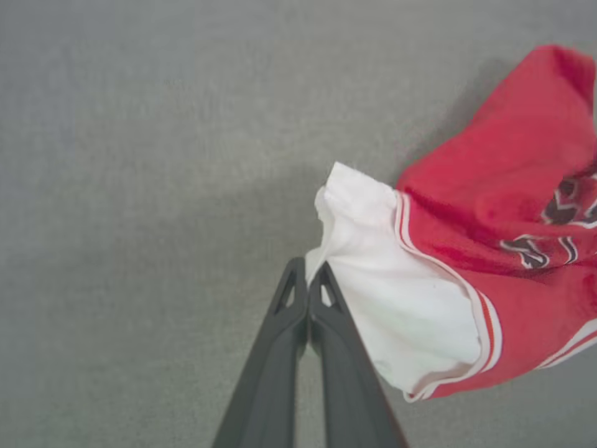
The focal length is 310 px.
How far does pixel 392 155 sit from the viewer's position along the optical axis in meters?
0.244

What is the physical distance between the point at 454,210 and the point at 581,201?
0.099m

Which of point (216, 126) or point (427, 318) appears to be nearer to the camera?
point (427, 318)

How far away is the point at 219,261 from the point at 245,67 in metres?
0.163

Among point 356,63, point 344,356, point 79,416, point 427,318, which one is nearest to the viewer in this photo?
point 344,356

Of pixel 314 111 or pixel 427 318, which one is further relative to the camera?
pixel 314 111

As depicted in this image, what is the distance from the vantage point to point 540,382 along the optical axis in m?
0.236

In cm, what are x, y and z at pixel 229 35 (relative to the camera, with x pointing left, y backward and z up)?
(6.1, -26.3, 16.6)

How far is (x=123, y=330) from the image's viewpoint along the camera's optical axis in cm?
20.9

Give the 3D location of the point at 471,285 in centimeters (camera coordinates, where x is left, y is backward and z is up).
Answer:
(-8.9, -15.4, -3.2)

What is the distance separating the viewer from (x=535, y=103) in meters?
0.222

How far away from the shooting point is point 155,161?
230 millimetres

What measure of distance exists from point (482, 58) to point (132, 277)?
1.193 ft

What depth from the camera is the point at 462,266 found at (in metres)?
0.195

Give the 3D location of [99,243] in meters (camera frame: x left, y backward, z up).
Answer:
(0.139, -0.217, -0.014)

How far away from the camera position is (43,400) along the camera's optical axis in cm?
20.0

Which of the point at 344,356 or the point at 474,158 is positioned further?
the point at 474,158

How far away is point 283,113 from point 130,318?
188 mm

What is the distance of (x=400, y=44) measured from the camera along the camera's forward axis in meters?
0.277

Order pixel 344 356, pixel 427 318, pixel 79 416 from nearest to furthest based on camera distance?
pixel 344 356
pixel 427 318
pixel 79 416

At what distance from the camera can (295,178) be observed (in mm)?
234

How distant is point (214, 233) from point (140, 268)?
5.5 centimetres

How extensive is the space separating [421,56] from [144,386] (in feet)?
1.149
